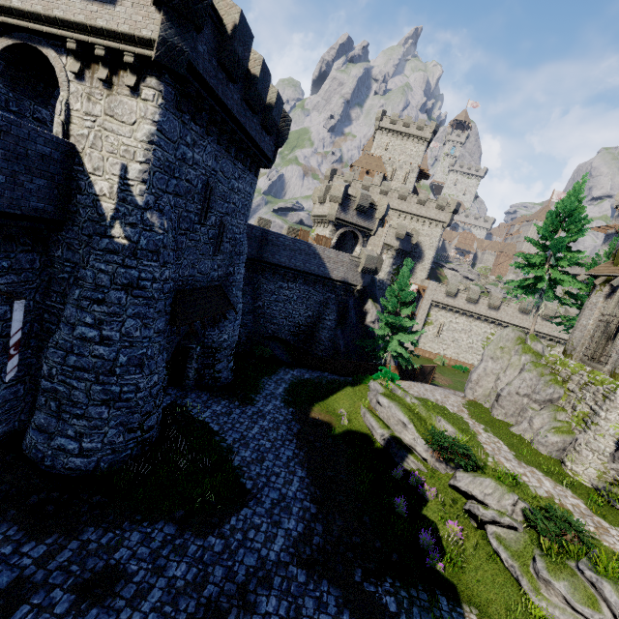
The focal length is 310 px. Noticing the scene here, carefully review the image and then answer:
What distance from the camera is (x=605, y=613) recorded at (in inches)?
354

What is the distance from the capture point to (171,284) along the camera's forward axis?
40.9ft

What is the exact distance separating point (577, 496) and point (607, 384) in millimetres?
6570

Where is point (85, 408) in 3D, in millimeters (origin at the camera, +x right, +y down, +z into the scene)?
(-7850, 3476, 10852)

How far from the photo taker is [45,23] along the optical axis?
9.60 meters

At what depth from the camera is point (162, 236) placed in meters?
11.0

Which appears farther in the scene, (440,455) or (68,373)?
(440,455)

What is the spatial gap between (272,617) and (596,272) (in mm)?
25202

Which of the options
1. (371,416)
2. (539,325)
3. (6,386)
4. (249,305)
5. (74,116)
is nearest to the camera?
(74,116)

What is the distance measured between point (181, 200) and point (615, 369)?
924 inches

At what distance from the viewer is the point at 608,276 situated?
62.0 feet

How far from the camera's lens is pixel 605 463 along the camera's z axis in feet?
49.1

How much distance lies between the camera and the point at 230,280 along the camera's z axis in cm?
1903

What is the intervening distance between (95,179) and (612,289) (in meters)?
27.3

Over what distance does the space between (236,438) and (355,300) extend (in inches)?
754

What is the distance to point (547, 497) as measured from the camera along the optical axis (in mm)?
13375

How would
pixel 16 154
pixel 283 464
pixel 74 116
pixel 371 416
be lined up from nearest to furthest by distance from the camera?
pixel 16 154 → pixel 74 116 → pixel 283 464 → pixel 371 416

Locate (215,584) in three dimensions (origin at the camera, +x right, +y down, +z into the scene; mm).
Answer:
(-2692, 7856, 8836)

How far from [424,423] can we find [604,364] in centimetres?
1096

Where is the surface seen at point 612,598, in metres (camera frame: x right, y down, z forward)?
(8.68, 8.26, 8.86)

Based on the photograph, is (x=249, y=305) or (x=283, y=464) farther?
(x=249, y=305)

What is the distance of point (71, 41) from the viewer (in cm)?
957
